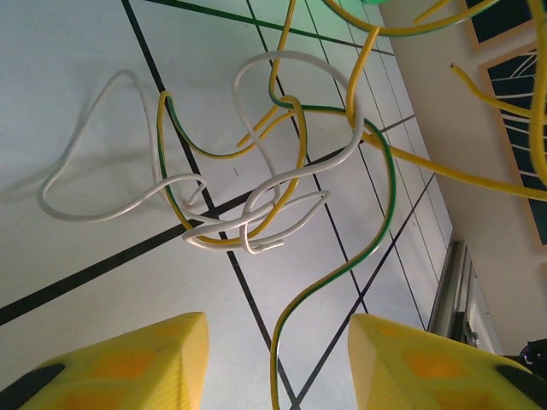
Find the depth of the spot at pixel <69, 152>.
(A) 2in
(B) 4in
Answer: (B)
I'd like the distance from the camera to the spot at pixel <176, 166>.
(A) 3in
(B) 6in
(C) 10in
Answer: (B)
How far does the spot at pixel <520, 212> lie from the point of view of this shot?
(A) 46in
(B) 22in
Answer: (B)
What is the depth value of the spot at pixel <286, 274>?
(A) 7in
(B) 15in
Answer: (A)
